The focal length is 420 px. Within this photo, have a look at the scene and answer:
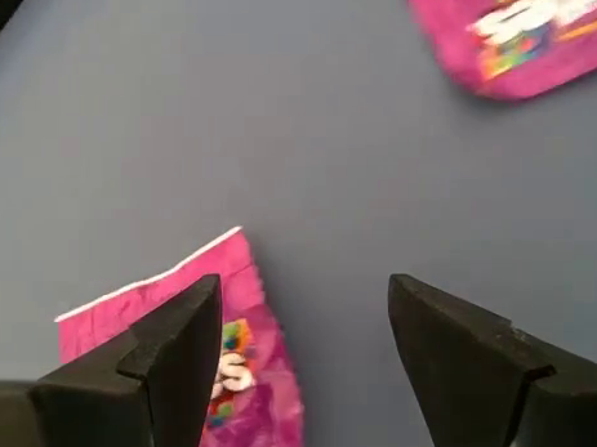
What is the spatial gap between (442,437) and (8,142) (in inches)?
7.73

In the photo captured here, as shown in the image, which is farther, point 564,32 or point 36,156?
point 36,156

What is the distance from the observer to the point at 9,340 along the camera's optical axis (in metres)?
0.15

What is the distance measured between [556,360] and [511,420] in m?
0.01

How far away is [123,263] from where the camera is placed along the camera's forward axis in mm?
144

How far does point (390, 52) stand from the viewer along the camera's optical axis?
0.463 ft

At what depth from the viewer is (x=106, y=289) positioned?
143mm

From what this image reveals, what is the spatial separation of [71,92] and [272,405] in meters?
0.15

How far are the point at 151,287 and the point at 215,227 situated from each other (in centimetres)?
2.9

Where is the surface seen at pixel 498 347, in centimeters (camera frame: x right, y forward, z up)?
(3.2, 6.9, -2.0)

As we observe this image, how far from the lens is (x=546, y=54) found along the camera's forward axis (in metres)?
0.12

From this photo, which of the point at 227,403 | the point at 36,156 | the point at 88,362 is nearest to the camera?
the point at 88,362

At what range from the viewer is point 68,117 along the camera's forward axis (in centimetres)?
16.9

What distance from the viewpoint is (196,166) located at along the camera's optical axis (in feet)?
0.48

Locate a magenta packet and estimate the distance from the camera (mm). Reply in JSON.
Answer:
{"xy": [262, 366], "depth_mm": 118}

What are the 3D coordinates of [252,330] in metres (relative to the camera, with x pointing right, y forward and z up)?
(-0.014, 0.121, -0.031)

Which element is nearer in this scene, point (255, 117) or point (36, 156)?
point (255, 117)

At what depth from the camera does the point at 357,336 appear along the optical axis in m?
0.12
